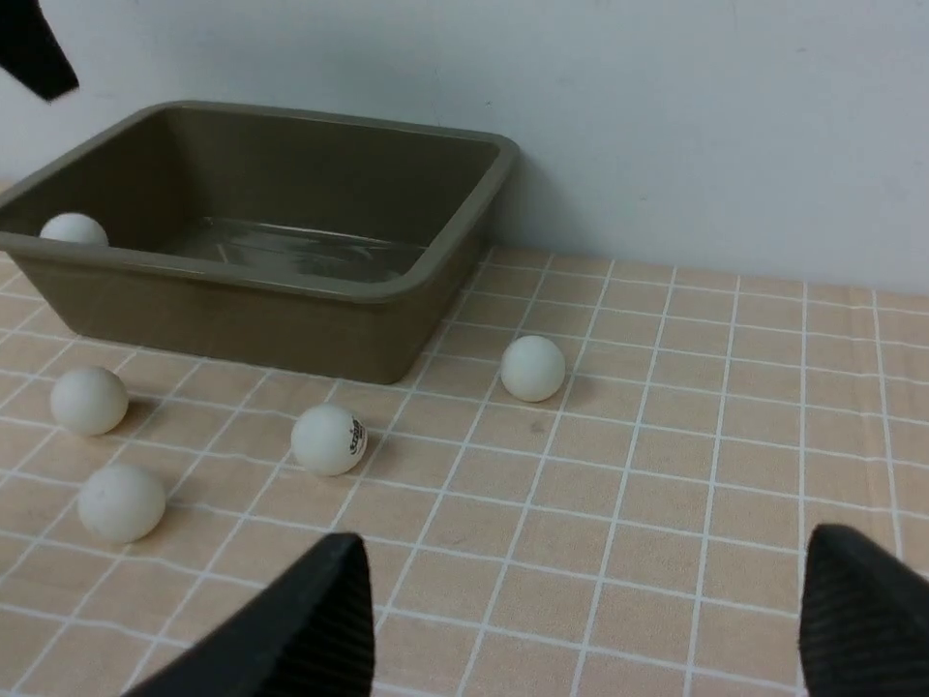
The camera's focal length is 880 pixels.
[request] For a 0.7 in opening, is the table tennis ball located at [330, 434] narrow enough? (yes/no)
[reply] no
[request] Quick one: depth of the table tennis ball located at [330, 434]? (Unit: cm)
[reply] about 47.0 cm
